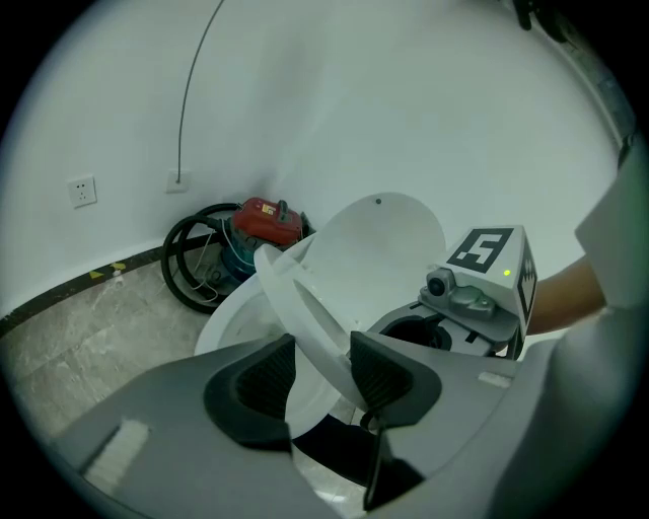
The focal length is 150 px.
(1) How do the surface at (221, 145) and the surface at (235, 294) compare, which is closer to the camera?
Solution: The surface at (235, 294)
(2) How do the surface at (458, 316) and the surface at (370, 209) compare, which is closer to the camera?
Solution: The surface at (458, 316)
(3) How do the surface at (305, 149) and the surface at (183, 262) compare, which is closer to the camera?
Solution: The surface at (183, 262)
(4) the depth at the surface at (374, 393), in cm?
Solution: 6.6 centimetres
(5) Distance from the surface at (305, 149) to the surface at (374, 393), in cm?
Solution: 96.3 centimetres
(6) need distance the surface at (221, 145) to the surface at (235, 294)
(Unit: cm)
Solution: 54.1 centimetres
